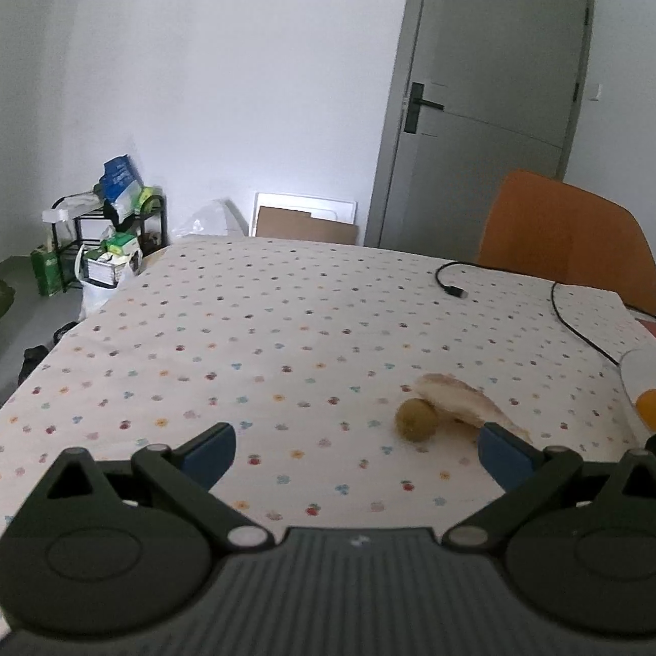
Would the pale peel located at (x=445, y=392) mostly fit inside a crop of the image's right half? yes
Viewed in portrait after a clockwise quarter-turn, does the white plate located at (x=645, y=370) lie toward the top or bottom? bottom
